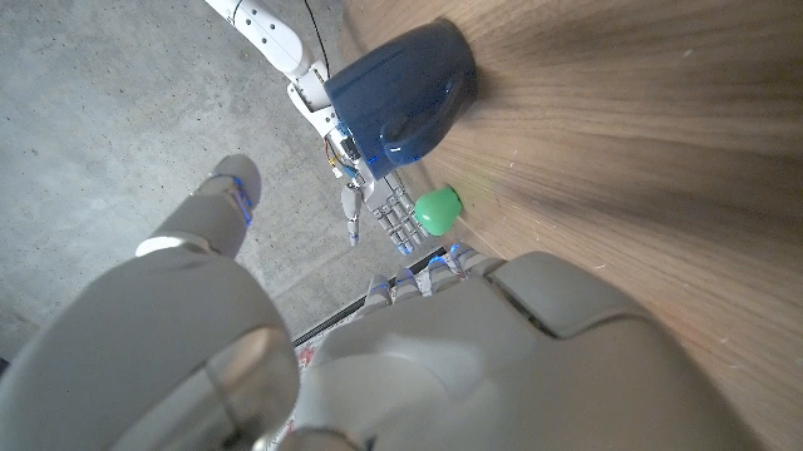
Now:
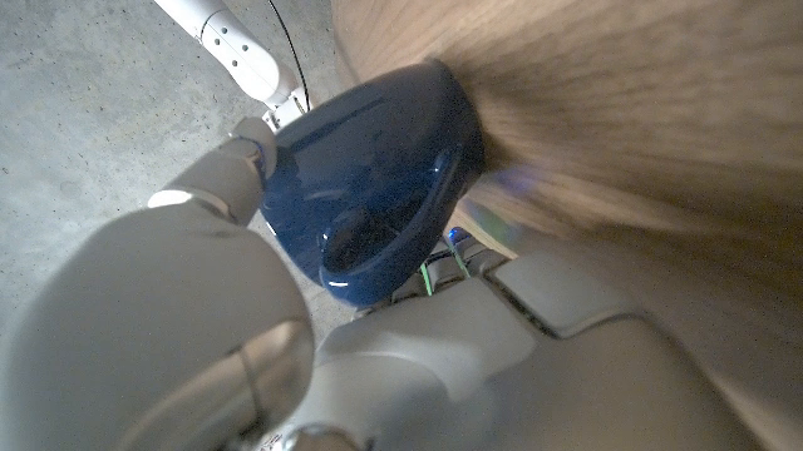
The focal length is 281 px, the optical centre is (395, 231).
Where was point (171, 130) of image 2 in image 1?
[186, 110]
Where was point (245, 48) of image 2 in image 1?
[272, 26]
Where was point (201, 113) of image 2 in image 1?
[213, 92]
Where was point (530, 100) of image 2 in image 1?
[501, 47]
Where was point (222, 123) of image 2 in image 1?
[234, 101]
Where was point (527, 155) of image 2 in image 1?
[502, 82]
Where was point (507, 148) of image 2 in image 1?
[491, 81]
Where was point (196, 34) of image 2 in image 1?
[228, 15]
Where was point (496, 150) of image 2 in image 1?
[485, 85]
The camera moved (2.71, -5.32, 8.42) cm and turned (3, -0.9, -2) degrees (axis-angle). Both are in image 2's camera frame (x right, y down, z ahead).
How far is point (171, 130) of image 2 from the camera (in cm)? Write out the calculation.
Same point in image 1: (186, 110)
Lens distortion: small, but non-square pixels can throw off triangulation
Depth ≈ 80.2 cm
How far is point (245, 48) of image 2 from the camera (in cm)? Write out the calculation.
Same point in image 1: (272, 26)
Lens distortion: small, but non-square pixels can throw off triangulation
Depth ≈ 38.9 cm
